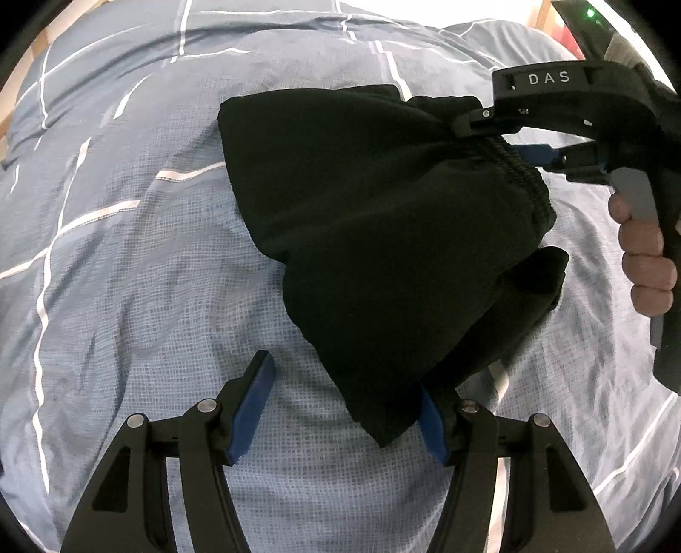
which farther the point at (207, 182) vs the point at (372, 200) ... The point at (207, 182)
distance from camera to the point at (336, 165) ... 12.0 centimetres
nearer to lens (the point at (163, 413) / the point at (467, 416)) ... The point at (467, 416)
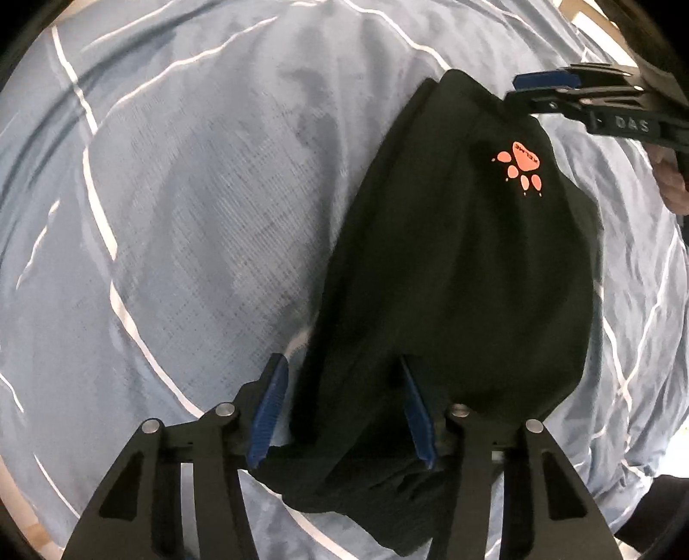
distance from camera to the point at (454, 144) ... 14.3 centimetres
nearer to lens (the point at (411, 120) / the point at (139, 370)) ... The point at (139, 370)
